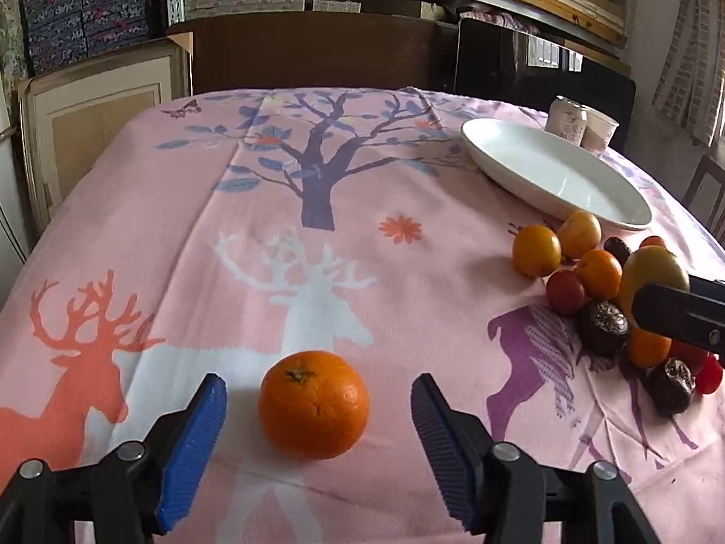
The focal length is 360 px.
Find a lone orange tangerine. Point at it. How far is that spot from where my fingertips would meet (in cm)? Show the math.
Where the fingertips would meet: pixel (317, 385), depth ~ 13.1 cm
Lone orange tangerine: pixel (313, 413), depth ~ 12.2 cm
Ahead = object depth - fingertip depth = 12.2 - 13.1 = -0.9 cm
Right of the fingertips ~ -0.1 cm
Down from the fingertips ~ 0.8 cm
Straight-line distance = sqrt(ahead**2 + right**2 + down**2) = sqrt((-0.9)**2 + (-0.1)**2 + 0.8**2) = 1.2 cm
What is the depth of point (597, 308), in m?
0.185
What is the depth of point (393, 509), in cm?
12.5
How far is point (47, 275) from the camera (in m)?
0.202
